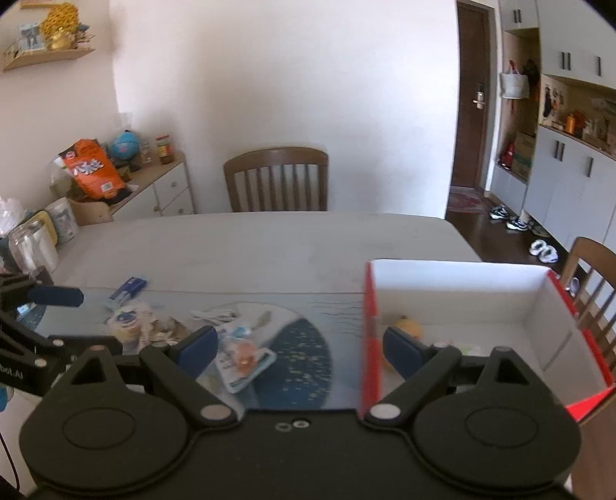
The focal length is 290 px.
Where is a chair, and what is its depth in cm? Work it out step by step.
Location: (276, 178)
Edge pixels: (225, 180), (328, 178)
Apparent size = sqrt((328 - 225)^2 + (180 - 178)^2) = 103 px
Actual size ≈ 43.8 cm
Distance from the camera = focal length * actual size / apparent size = 290 * 43.8 / 103 = 123.3 cm
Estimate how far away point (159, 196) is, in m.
1.052
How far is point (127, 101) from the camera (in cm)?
105.9
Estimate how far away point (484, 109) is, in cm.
215.5
